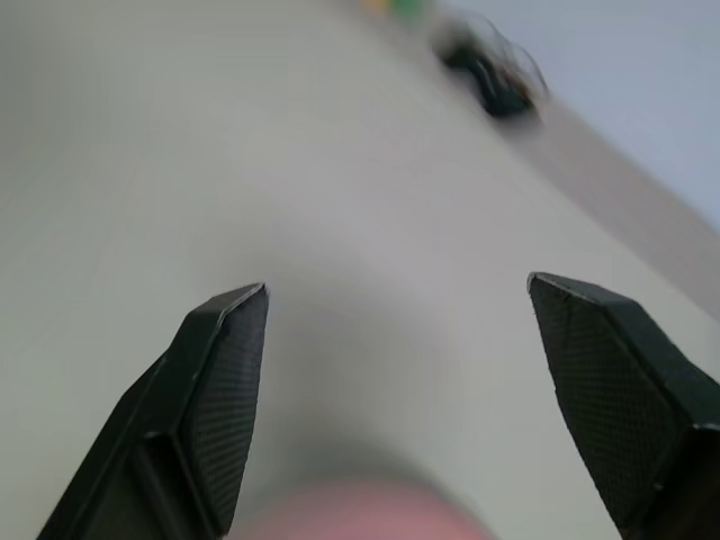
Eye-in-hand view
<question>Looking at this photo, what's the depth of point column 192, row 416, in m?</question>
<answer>0.061 metres.</answer>
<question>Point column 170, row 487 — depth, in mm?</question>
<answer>60 millimetres.</answer>
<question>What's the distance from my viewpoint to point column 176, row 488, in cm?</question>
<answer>6.1 centimetres.</answer>
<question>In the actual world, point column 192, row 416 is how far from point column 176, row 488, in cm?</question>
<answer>1.0 centimetres.</answer>
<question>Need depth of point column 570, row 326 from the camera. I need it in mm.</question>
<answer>82 millimetres.</answer>
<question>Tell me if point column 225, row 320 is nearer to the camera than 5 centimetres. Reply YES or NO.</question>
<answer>NO.</answer>
